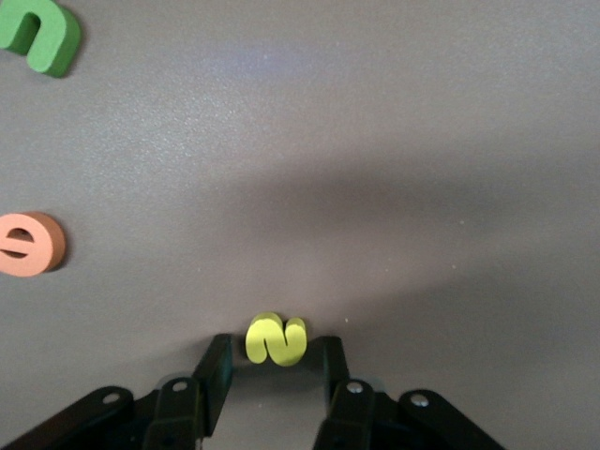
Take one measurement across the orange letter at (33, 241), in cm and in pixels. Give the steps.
Actual span ≈ 2.5 cm
Endpoints: (33, 212), (33, 276)
Apparent span = 276 - 212 = 64 px
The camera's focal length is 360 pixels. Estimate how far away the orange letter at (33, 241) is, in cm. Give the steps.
Depth = focal length × actual span / apparent span = 360 × 2.5 / 64 = 14.1 cm
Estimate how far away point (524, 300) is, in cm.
15.2
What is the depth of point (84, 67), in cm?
13.8
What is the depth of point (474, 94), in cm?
13.8
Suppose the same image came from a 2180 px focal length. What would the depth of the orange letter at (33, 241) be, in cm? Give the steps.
Depth = focal length × actual span / apparent span = 2180 × 2.5 / 64 = 85.2 cm
